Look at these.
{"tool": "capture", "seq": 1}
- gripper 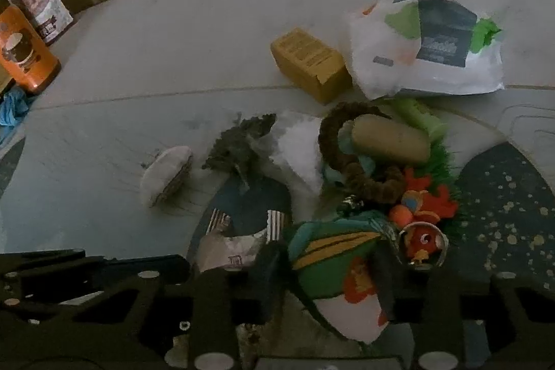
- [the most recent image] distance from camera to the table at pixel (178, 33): 463 mm
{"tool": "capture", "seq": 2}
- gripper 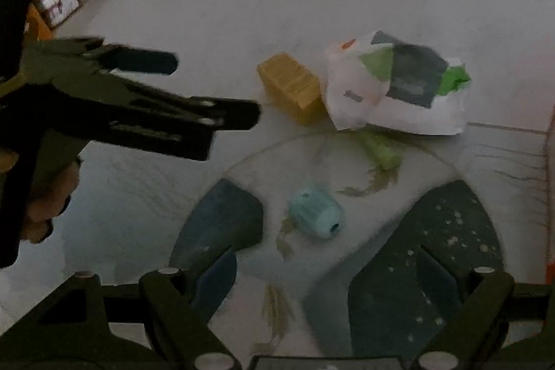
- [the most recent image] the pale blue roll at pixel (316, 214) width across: 34 mm
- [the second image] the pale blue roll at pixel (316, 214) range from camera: 259 mm
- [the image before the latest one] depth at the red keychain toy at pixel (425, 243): 202 mm
